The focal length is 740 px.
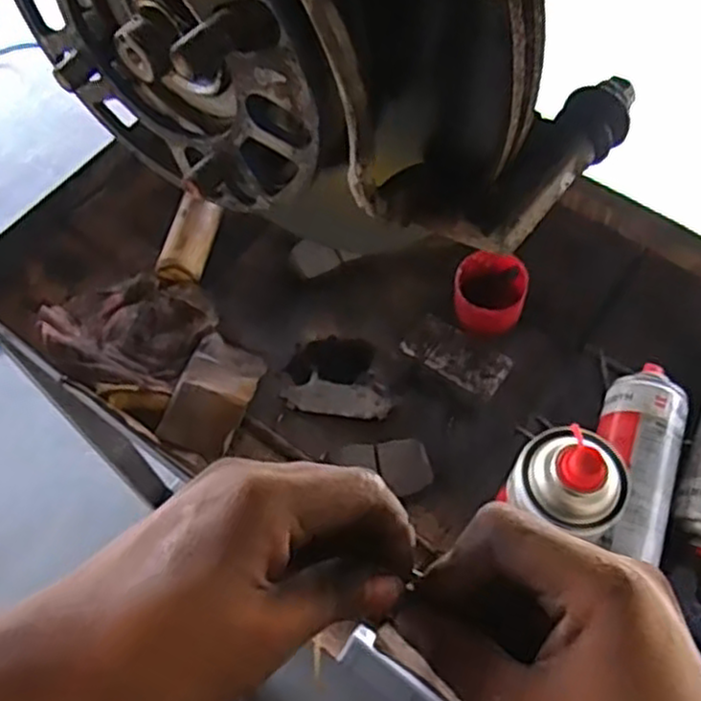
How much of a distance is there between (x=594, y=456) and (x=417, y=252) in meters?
0.35

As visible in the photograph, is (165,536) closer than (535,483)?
Yes

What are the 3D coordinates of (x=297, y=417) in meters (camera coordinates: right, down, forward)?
(-0.048, 0.060, 0.664)

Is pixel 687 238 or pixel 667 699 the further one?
pixel 687 238

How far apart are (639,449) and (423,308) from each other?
9.21 inches

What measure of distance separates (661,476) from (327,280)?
34.3cm

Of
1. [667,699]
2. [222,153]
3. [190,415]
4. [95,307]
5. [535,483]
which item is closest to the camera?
[667,699]

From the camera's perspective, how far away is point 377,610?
0.28 m

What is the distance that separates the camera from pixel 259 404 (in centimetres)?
66.5

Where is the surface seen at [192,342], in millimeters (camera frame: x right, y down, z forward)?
(-148, -8, 694)

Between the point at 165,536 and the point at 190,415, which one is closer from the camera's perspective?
the point at 165,536

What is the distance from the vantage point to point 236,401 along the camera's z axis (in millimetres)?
658

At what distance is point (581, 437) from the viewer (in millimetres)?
419

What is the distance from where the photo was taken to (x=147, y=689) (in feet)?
0.80

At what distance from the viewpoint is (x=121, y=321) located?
70.3 centimetres

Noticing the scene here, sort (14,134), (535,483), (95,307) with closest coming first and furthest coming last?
(535,483) < (95,307) < (14,134)

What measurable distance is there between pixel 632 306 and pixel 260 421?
37.1cm

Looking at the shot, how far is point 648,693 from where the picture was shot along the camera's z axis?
0.23m

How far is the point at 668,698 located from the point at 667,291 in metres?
0.54

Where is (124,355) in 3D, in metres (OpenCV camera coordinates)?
(-0.211, 0.005, 0.691)

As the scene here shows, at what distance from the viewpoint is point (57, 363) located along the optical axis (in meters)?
0.66

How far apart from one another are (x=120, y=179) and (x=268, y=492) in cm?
60.7

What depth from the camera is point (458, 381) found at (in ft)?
2.22
